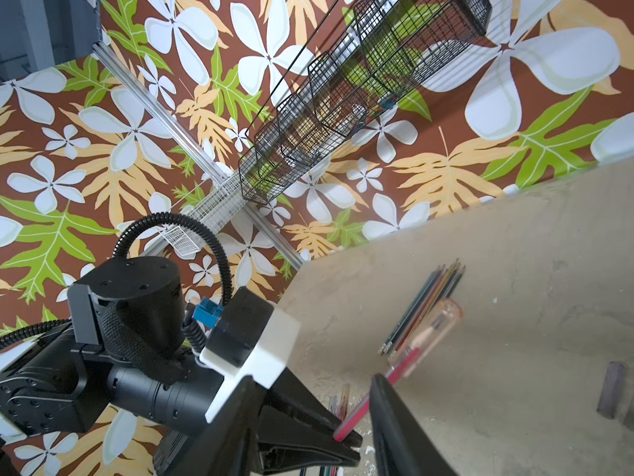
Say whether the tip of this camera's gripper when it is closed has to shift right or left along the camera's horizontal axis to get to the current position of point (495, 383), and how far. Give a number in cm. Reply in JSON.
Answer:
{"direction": "right", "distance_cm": 20.5}

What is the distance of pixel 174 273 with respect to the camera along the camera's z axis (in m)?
0.206

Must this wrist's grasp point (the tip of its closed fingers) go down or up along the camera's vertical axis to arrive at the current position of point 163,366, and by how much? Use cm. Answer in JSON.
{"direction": "down", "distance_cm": 4.0}

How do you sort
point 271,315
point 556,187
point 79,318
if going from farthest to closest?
point 556,187 > point 79,318 > point 271,315

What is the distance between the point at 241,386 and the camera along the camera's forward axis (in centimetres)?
8.5

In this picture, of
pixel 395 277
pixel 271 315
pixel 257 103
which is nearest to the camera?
pixel 271 315

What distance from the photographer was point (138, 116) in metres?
0.856

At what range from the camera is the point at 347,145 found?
2.126ft

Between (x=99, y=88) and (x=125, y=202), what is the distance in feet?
1.137

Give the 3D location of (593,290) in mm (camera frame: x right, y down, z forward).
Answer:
(311, 56, 307)

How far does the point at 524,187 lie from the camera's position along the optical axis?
52.5 centimetres

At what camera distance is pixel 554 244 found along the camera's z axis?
0.377 m

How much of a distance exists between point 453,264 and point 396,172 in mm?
250

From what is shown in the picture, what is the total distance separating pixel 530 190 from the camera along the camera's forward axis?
0.481m

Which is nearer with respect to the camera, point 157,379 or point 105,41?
point 157,379

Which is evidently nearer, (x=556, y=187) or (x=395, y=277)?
(x=556, y=187)

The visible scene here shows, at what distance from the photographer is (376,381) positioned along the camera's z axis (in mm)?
90

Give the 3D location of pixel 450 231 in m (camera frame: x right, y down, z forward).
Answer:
(0.273, -0.012, 0.553)

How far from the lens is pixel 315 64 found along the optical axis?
51.7 cm

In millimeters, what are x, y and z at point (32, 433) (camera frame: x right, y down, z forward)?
(-229, 146, 209)

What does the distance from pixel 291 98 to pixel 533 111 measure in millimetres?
449

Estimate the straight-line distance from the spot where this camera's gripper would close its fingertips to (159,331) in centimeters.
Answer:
15.0

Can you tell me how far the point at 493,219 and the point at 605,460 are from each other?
35.0 centimetres

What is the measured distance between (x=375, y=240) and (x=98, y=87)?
0.946 meters

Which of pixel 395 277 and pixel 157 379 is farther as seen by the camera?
pixel 395 277

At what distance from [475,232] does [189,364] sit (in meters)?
0.502

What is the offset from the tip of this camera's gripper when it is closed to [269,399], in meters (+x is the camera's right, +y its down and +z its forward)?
(-0.035, 0.065, 0.108)
